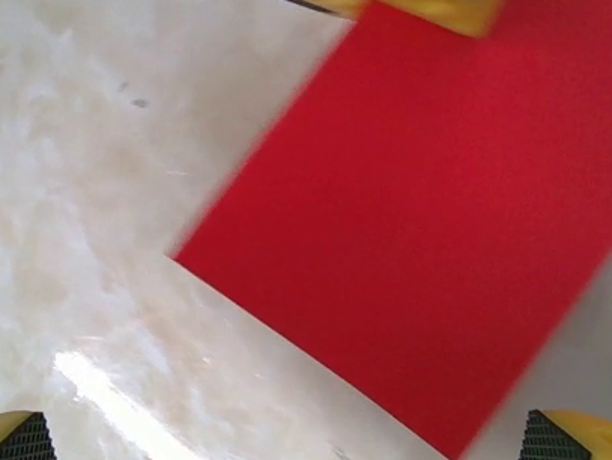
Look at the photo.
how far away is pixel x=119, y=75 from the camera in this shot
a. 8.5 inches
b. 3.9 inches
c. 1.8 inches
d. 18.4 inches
a.
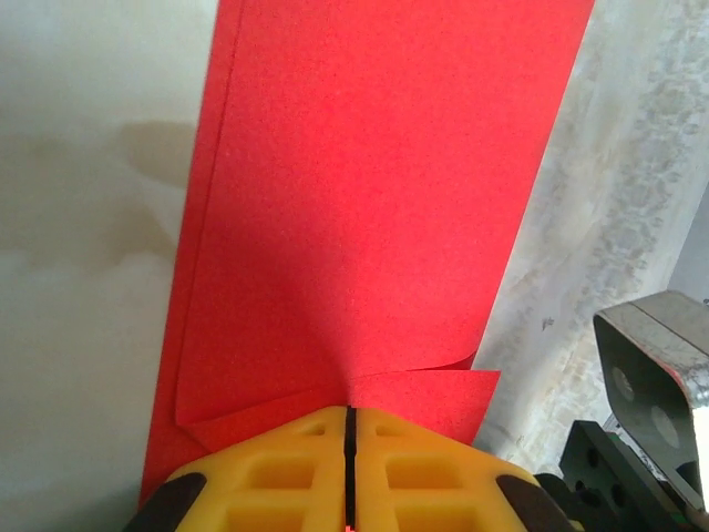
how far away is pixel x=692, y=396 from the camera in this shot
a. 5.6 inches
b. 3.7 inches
b.
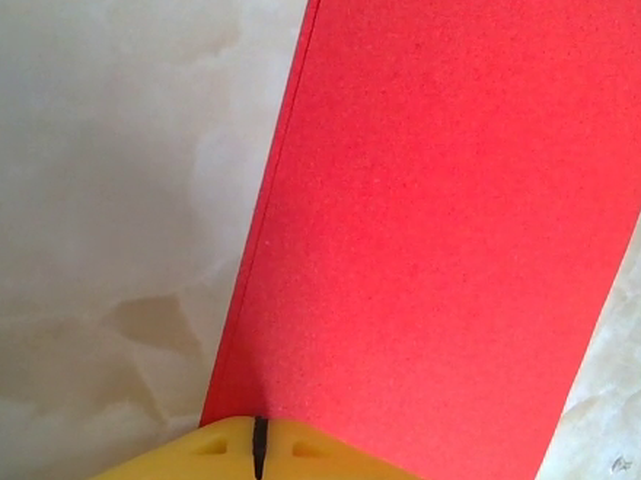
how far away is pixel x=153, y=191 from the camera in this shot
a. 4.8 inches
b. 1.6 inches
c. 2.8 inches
c.
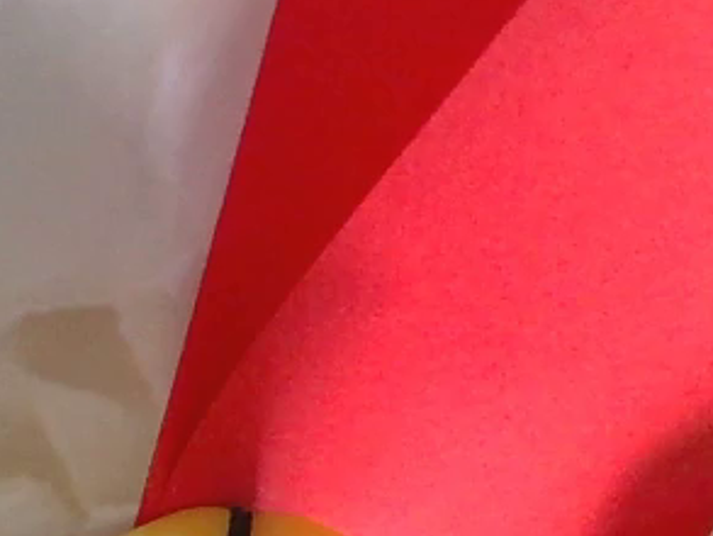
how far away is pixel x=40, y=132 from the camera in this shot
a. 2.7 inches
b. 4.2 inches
a.
